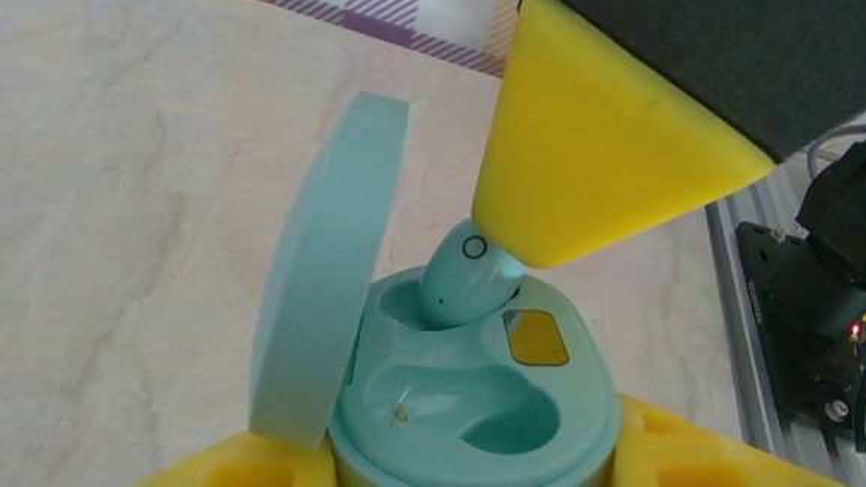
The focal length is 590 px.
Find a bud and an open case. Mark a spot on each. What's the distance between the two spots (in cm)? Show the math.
Bud: pixel (468, 274), depth ≈ 9.3 cm
Open case: pixel (450, 454), depth ≈ 6.6 cm
Difference in the image plane ≈ 1.7 cm
Depth difference = 9.3 − 6.6 = 2.7 cm
Distance = √(difference in the image plane² + depth difference²) = √(1.7² + 2.7²) = 3.2 cm
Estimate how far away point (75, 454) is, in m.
0.264
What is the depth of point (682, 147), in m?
0.064
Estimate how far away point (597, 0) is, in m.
0.061
